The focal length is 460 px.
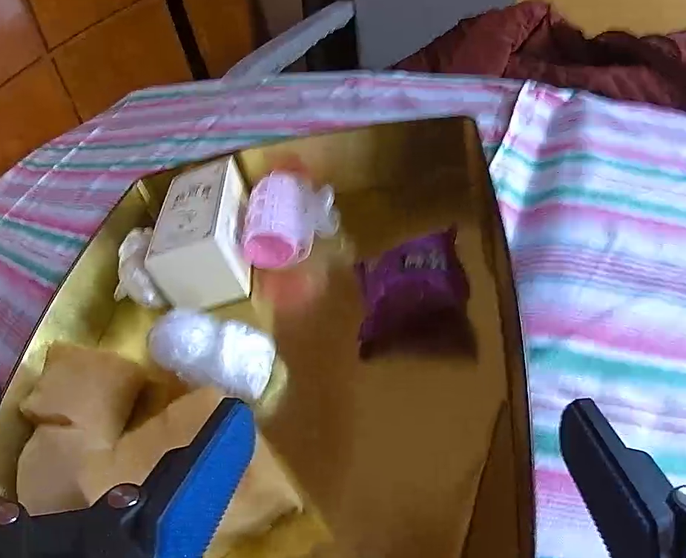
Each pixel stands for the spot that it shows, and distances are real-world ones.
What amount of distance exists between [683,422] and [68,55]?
3.870ft

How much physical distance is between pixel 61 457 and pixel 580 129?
425 millimetres

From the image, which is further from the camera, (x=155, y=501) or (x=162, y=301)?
(x=162, y=301)

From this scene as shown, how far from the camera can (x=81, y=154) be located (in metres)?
0.63

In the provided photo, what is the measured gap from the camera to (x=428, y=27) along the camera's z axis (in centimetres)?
86.8

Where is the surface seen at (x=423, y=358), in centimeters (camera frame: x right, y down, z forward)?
(4.0, 4.0, 22.5)

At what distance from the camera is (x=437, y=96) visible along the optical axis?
41.8 cm

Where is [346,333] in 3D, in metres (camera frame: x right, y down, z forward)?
(0.002, 0.030, 0.249)

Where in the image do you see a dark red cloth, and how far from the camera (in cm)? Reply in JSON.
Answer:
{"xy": [676, 70], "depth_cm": 36.9}

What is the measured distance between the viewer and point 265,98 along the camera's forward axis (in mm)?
532

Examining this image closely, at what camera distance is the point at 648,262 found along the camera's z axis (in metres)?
0.22

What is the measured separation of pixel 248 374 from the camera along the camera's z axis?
219 millimetres

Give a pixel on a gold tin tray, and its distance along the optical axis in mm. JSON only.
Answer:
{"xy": [417, 426], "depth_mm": 200}

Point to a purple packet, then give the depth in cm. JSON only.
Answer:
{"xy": [413, 292], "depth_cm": 21.9}

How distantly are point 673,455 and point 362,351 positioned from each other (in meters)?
0.16

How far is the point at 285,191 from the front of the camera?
0.995 feet

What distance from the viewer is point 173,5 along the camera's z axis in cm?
102.4

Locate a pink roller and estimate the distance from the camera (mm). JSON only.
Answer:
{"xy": [279, 222], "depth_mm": 286}

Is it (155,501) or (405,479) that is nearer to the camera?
(155,501)

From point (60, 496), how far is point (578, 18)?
99.4cm

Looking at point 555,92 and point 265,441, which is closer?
point 265,441
